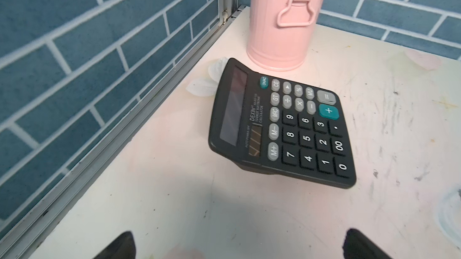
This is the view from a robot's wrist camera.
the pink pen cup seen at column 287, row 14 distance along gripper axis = 204 millimetres
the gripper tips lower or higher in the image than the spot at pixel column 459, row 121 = lower
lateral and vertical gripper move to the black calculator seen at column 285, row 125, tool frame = right by 46 millimetres, down by 21 millimetres
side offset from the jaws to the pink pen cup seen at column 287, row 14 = right by 56 millimetres
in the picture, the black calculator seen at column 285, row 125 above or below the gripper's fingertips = above
